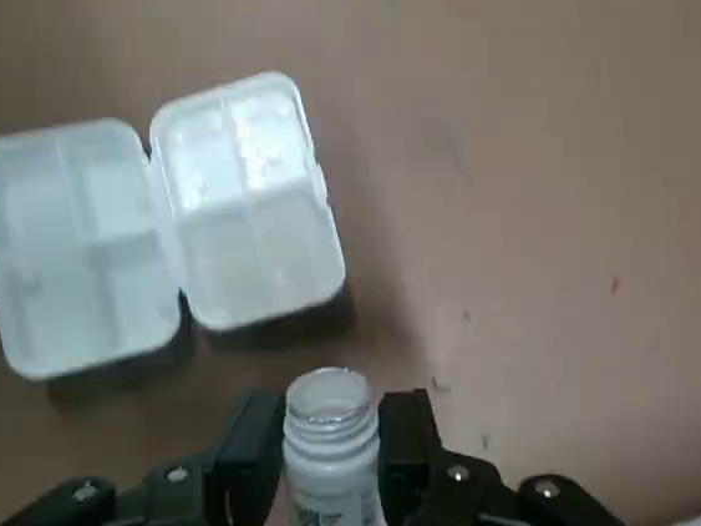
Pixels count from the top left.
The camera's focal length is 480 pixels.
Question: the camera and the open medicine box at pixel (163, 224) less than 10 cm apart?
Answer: No.

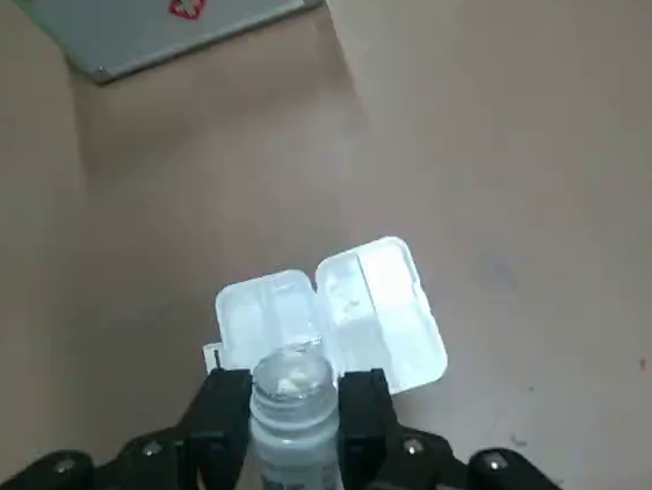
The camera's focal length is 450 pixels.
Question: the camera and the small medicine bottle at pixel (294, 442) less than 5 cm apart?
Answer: No.

